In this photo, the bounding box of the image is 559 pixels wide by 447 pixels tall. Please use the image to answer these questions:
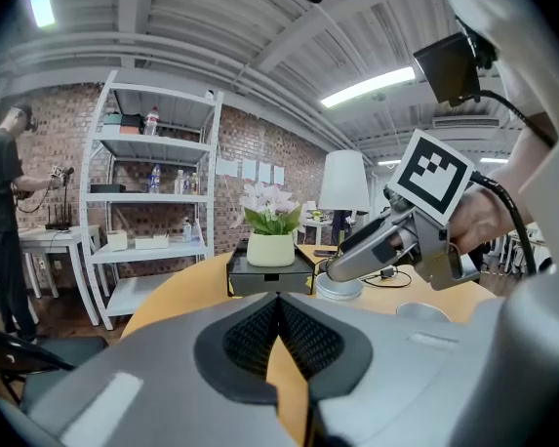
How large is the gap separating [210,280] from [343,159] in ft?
1.64

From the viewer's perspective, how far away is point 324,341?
0.07 metres

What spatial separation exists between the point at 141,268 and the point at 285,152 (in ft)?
8.53

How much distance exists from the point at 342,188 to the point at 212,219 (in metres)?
1.02

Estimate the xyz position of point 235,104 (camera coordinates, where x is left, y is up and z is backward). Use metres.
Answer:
(0.606, 1.665, -1.679)

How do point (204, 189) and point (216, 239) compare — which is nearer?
point (204, 189)

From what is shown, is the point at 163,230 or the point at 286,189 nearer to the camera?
the point at 163,230

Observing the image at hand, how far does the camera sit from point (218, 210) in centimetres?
173.6

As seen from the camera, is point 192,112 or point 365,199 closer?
point 365,199

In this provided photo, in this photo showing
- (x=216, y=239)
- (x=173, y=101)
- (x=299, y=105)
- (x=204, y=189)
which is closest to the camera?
(x=173, y=101)

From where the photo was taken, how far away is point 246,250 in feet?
1.48

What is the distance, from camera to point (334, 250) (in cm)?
76.3

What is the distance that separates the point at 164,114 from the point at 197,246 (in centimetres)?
133.6

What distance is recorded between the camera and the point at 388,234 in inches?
4.83

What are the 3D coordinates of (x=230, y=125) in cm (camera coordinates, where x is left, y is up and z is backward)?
(64.4, 131.0, -168.8)

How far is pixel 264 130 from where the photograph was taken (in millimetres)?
2049

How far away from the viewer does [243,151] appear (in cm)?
186.4

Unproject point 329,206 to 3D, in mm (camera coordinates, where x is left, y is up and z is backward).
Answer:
(-137, 47, -394)

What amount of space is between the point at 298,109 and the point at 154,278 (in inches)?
116.51

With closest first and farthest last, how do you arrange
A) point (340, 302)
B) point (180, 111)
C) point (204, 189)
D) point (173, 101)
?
1. point (340, 302)
2. point (173, 101)
3. point (180, 111)
4. point (204, 189)

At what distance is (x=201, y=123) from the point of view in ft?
4.20

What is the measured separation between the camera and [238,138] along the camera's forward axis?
1.79 metres

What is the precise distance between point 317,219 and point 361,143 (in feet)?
8.23
